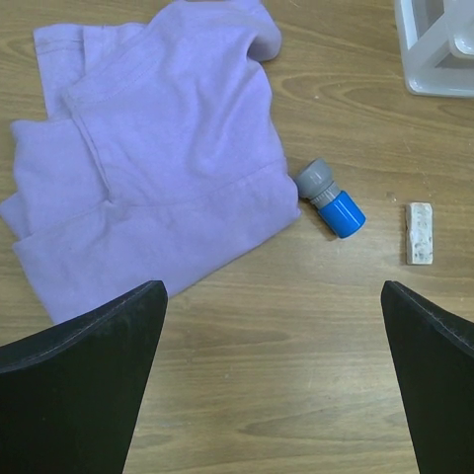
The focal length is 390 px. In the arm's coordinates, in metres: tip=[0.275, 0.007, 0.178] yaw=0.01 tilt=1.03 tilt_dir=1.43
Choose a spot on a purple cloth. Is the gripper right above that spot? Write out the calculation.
Purple cloth: pixel (151, 177)
Going straight down, the gripper lands at: (231, 293)
Error right in the picture ≈ -0.061 m
Error up in the picture ≈ 0.081 m
Picture right, in the arm's axes = (cos(yaw), sin(yaw)) = (cos(0.01), sin(0.01)) = (1.000, 0.010)
Picture up, in the arm's axes = (-sin(yaw), cos(yaw)) = (-0.010, 1.000)
Move = error right × picture right + error up × picture up = -0.061 × (1.000, 0.010) + 0.081 × (-0.010, 1.000) = (-0.062, 0.080) m
Target = tip + move = (0.275, 0.007) + (-0.062, 0.080) = (0.213, 0.087) m
Distance to move = √((-0.062)² + 0.080²) = 0.101 m
Lined up (within 0.02 m)? 0.101 ≥ 0.02, so no
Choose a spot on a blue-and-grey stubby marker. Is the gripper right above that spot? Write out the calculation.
Blue-and-grey stubby marker: pixel (338, 209)
Going straight down, the gripper lands at: (231, 293)
Error right in the picture ≈ 0.080 m
Error up in the picture ≈ 0.065 m
Picture right, in the arm's axes = (cos(yaw), sin(yaw)) = (cos(0.01), sin(0.01)) = (1.000, 0.010)
Picture up, in the arm's axes = (-sin(yaw), cos(yaw)) = (-0.010, 1.000)
Move = error right × picture right + error up × picture up = 0.080 × (1.000, 0.010) + 0.065 × (-0.010, 1.000) = (0.079, 0.066) m
Target = tip + move = (0.275, 0.007) + (0.079, 0.066) = (0.354, 0.073) m
Distance to move = √(0.079² + 0.066²) = 0.103 m
Lined up (within 0.02 m)? 0.103 ≥ 0.02, so no
